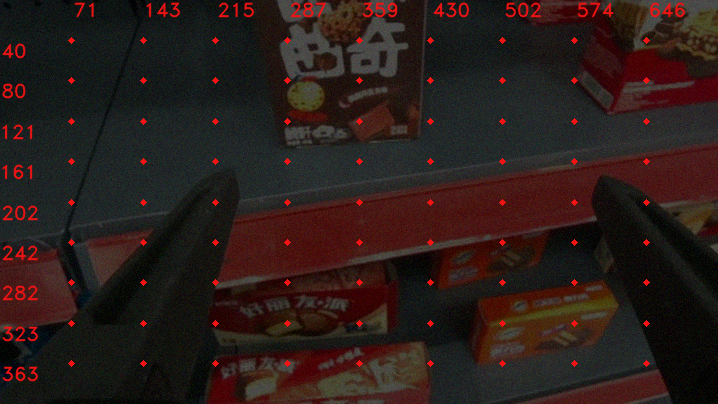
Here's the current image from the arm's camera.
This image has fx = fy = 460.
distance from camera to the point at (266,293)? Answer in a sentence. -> The point at (266,293) sits about 22.9 inches away.
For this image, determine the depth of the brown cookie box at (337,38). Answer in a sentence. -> The depth is 9.8 inches.
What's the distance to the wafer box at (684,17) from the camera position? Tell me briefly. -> Somewhere near 10.4 inches.
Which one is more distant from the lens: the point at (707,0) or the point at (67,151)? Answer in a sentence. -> The point at (67,151) is farther.
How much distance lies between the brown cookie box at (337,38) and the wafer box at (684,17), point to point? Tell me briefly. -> Roughly 8.3 inches.
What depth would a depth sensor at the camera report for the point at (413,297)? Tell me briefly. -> Looks like 26.6 inches.
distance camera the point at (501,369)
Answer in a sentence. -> The depth is 23.7 inches.
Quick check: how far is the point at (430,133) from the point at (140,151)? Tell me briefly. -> Estimated: 7.4 inches.
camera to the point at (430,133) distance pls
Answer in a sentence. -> I'd say 11.9 inches.
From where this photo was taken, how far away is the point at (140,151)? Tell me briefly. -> About 12.0 inches.
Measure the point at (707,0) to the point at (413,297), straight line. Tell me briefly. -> 20.0 inches or so.
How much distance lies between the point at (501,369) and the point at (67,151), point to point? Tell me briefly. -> Close to 21.4 inches.
